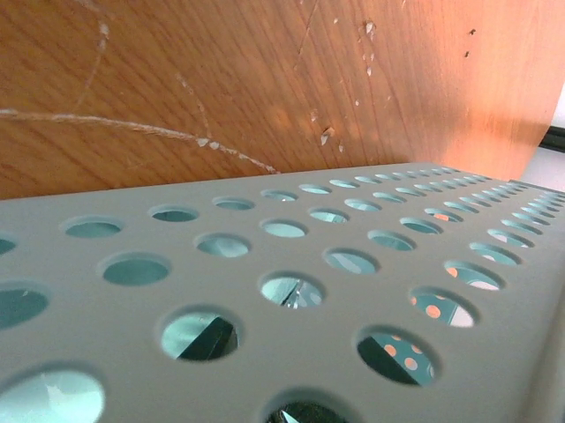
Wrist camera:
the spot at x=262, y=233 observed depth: 0.073m
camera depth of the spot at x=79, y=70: 0.067m
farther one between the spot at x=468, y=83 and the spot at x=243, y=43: The spot at x=468, y=83
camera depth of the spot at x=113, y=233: 0.065m
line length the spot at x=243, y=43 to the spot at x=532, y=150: 0.613m
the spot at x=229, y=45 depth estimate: 0.089m
